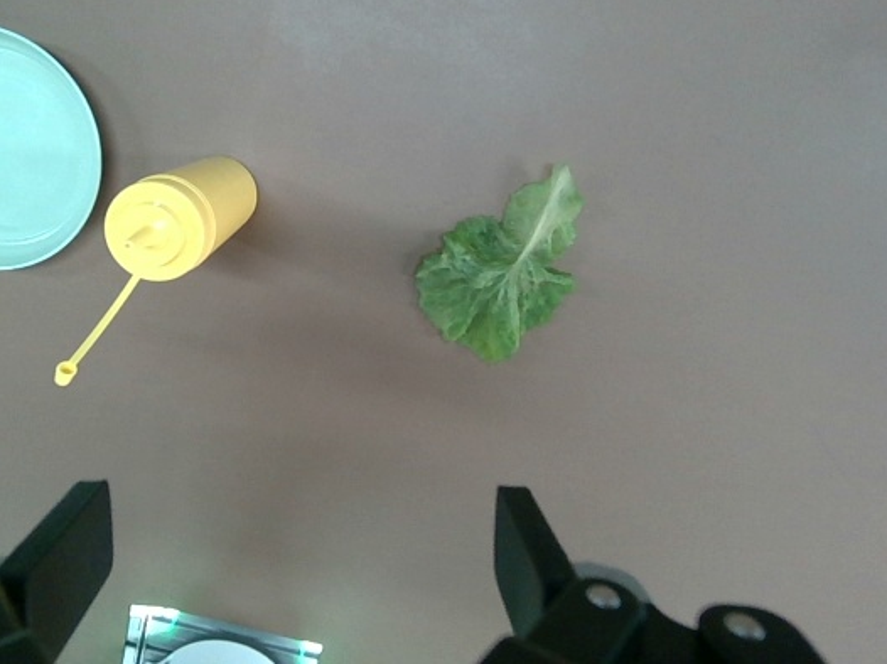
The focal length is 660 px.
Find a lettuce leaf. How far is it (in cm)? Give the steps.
Pixel: (489, 285)
Endpoints: (440, 331), (580, 197)
Apparent size = sqrt((580 - 440)**2 + (331 - 197)**2) = 194 px
Physical size ~ 15.9 cm
Distance from the camera = focal length * physical size / apparent size = 660 * 15.9 / 194 = 54.1 cm
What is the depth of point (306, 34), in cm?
51.4
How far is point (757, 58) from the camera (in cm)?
49.9
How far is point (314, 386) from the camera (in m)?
0.586
